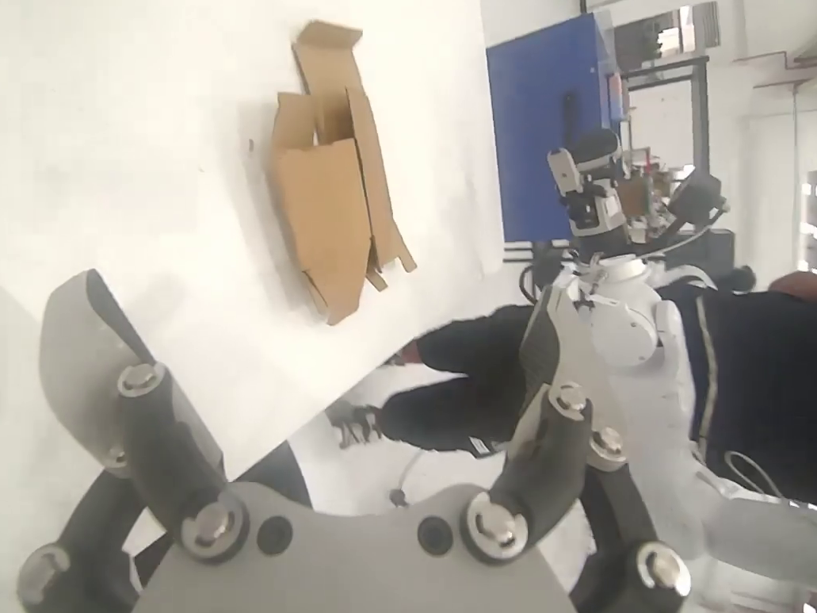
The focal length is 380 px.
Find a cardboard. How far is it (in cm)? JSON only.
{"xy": [328, 166], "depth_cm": 27.0}
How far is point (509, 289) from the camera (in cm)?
290.0
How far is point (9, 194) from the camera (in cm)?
15.6
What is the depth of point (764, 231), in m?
5.183
